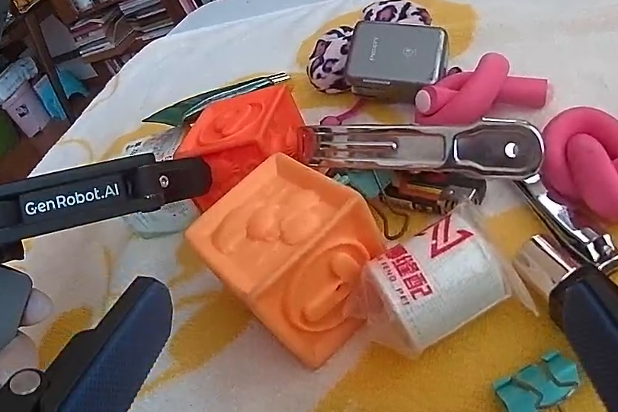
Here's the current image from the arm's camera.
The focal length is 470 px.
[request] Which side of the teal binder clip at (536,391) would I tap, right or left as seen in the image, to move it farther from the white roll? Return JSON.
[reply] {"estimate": "left"}
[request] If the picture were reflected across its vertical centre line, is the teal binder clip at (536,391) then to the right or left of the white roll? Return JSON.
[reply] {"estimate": "left"}
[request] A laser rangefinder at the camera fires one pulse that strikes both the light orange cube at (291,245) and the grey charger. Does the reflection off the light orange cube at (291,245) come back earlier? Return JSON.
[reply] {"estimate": "yes"}
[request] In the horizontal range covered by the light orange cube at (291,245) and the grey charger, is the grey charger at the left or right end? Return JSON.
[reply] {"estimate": "right"}
